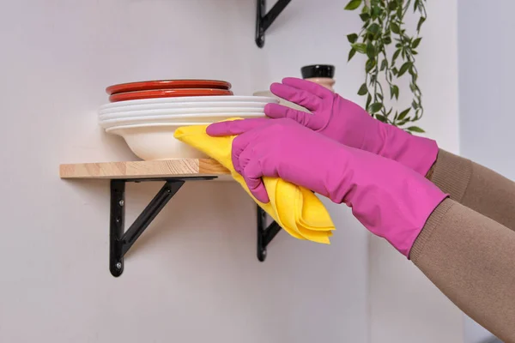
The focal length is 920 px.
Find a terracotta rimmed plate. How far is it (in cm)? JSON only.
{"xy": [166, 85], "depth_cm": 122.5}
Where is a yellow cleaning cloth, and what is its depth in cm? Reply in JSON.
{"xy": [279, 190], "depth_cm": 111.7}
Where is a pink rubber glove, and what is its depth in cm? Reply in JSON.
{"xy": [334, 175], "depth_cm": 110.7}
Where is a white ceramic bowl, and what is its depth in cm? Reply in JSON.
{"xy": [190, 100], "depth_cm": 119.6}
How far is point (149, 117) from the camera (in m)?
1.20
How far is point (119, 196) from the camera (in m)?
1.37
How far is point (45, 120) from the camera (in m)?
1.27
